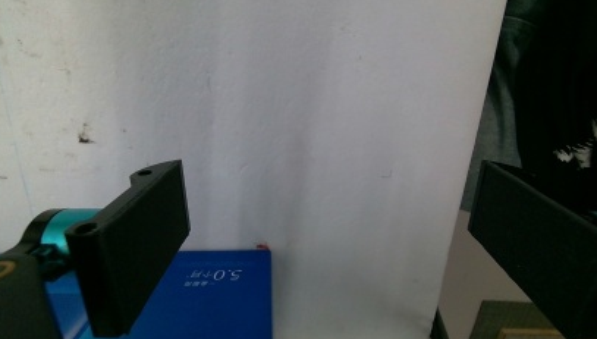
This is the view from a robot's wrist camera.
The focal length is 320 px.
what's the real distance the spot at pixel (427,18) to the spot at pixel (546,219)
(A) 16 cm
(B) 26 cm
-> A
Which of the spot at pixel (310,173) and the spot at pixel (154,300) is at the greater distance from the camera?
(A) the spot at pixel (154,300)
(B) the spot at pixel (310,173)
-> B
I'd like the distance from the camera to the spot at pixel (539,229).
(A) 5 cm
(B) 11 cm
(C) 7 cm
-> C
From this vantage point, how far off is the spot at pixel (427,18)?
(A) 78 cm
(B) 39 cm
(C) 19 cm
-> C
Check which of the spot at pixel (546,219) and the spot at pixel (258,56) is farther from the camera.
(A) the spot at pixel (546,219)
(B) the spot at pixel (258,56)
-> B
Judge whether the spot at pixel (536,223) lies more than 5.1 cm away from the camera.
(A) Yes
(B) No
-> A
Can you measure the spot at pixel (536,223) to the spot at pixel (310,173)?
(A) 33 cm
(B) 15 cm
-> B
